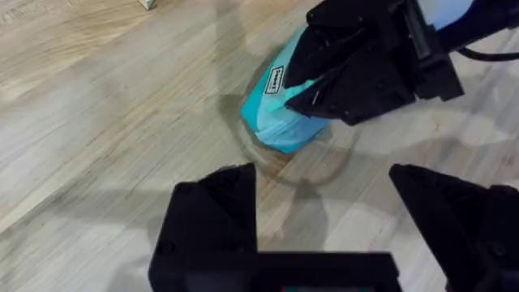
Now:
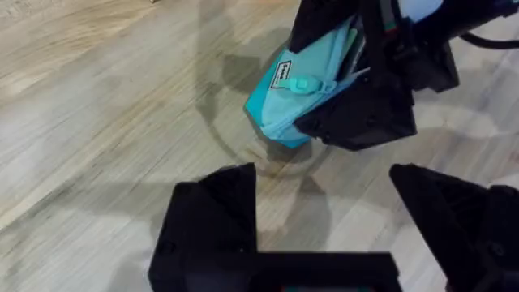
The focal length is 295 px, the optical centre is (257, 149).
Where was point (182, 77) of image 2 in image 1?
[178, 83]
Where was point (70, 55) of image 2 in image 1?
[65, 62]
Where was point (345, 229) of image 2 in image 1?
[341, 234]
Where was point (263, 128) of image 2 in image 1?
[258, 133]
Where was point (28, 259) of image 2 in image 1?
[22, 267]
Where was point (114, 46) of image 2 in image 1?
[109, 53]
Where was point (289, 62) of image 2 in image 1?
[281, 68]
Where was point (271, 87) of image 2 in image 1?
[265, 92]
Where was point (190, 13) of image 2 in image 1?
[185, 20]
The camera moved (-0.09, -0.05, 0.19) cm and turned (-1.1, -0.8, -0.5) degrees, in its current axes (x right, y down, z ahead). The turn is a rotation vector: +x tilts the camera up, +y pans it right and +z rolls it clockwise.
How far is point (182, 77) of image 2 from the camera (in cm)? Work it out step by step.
In image 1: (178, 83)
Lens distortion: small
With the camera's turn undone = (178, 83) rotated by (1.1, 0.8, 0.5) degrees = (183, 77)
Disparity in x = 183 - 182 = 1 px, too small to triangulate
Depth by eye ≈ 32.3 cm
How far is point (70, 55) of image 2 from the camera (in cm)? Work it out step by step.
In image 1: (65, 62)
Lens distortion: small
With the camera's turn undone = (65, 62) rotated by (1.1, 0.8, 0.5) degrees = (70, 55)
Disparity in x = 70 - 70 = 0 px, too small to triangulate
Depth by eye ≈ 29.5 cm
